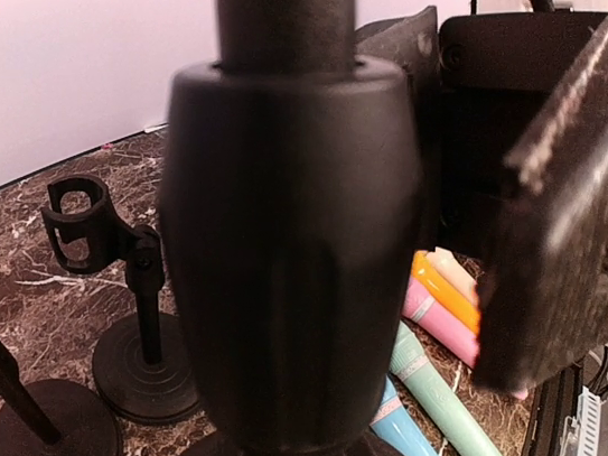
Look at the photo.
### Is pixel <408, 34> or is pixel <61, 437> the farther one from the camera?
pixel <61, 437>

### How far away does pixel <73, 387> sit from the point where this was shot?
10.2 inches

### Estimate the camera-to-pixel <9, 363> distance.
5.8 inches

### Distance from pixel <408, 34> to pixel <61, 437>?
12.8 inches

